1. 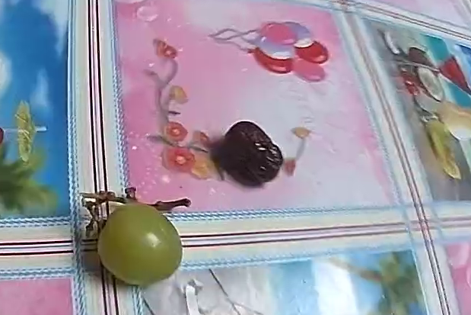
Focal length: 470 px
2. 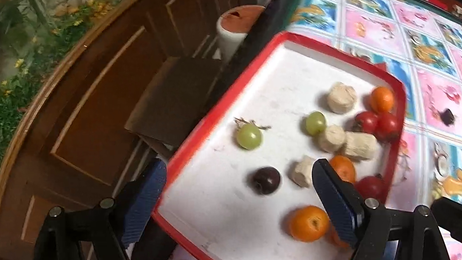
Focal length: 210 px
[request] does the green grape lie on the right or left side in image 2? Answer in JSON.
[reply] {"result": "right"}
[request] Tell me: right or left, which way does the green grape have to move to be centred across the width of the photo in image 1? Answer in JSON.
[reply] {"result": "right"}
